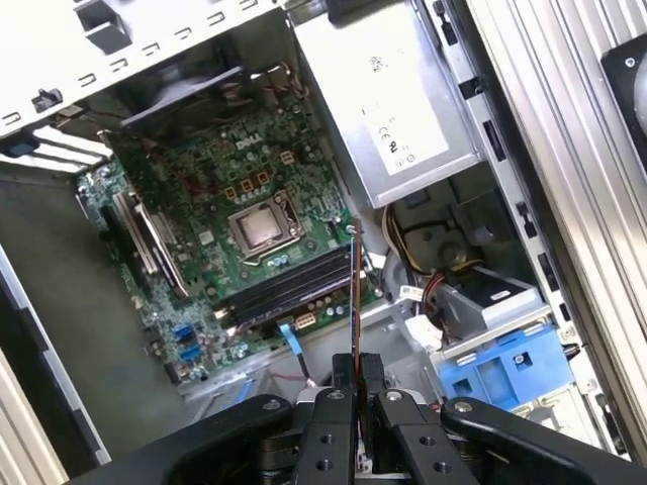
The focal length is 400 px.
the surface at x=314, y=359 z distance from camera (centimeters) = 43.6
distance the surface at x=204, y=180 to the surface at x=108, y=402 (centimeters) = 21.8
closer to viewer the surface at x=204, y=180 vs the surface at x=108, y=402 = surface at x=108, y=402
